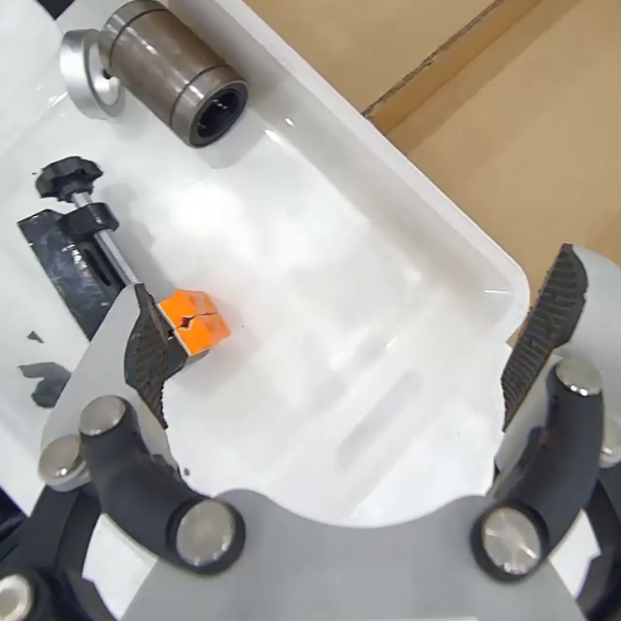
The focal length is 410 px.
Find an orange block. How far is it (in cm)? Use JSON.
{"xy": [194, 323], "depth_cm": 20.7}
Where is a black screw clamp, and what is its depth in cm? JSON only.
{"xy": [76, 252], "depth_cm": 20.5}
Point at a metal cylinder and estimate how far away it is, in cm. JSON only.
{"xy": [173, 71], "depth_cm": 21.4}
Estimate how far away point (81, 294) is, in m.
0.20
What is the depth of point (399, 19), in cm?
27.7
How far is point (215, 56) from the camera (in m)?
0.23
